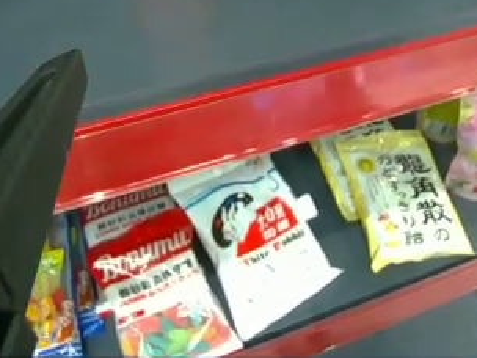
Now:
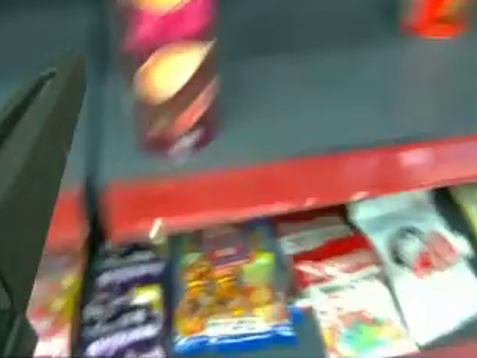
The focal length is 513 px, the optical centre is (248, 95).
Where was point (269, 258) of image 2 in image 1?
[58, 257]
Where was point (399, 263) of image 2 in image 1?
[222, 242]
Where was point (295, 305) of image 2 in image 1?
[94, 312]
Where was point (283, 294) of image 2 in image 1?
[71, 302]
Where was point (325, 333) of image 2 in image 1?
[125, 345]
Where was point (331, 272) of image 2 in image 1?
[135, 266]
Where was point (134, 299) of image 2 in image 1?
out of view
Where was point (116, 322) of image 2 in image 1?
out of view
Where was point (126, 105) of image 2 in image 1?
out of view
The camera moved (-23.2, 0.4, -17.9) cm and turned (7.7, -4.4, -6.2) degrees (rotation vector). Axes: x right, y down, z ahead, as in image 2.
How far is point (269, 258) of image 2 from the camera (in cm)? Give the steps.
In image 1: (58, 257)
Lens distortion: small
Without the rotation = (58, 257) rotated by (-7.7, 4.4, 6.2) degrees = (73, 311)
Shift in x = 73 - 269 = -196 px
Pixels from centre = 73 - 248 = -175 px
Depth = (focal length * move right - pixels from centre * move ahead) / shift = (513 * (-23.2) - (-175) * (-17.9)) / (-196) = (-11901.6 - 3132.5) / (-196) = -15034.1 / (-196) = 76.7 cm
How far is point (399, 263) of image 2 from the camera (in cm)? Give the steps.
In image 1: (222, 242)
Lens distortion: small
Without the rotation = (222, 242) rotated by (-7.7, 4.4, 6.2) degrees = (241, 318)
Shift in x = 241 - 399 = -158 px
Pixels from centre = 241 - 248 = -7 px
Depth = (focal length * move right - pixels from centre * move ahead) / shift = (513 * (-23.2) - (-7) * (-17.9)) / (-158) = (-11901.6 - 125.3) / (-158) = -12026.9 / (-158) = 76.1 cm
